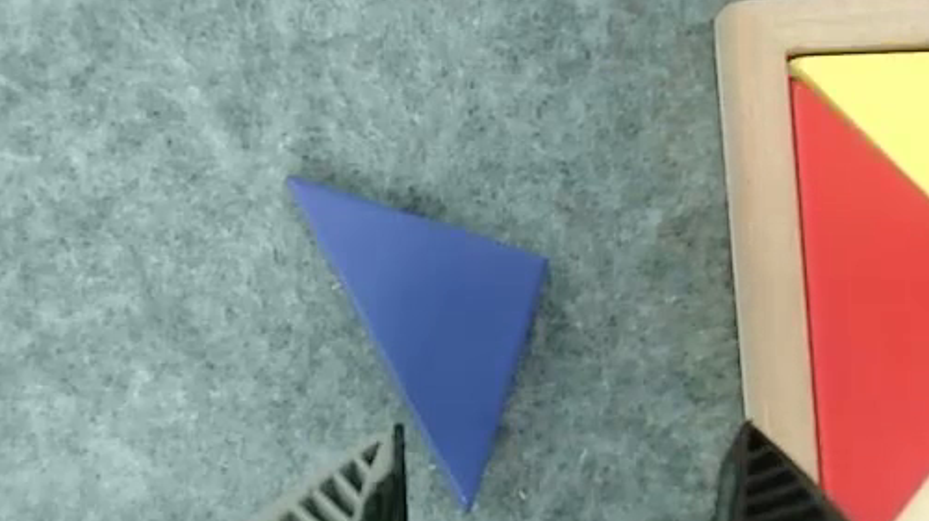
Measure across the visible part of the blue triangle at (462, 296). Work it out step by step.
Physical span ≈ 3.2 cm
Edge pixels: (376, 344), (537, 256)
Apparent span = sqrt((537 - 376)^2 + (344 - 256)^2) = 183 px
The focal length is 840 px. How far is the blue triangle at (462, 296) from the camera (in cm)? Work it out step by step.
Distance = focal length * physical span / apparent span = 840 * 3.2 / 183 = 14.7 cm
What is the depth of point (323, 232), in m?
0.145
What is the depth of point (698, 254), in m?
0.162
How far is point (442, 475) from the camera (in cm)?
15.8
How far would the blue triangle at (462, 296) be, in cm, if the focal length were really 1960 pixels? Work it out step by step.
Distance = focal length * physical span / apparent span = 1960 * 3.2 / 183 = 34.3 cm
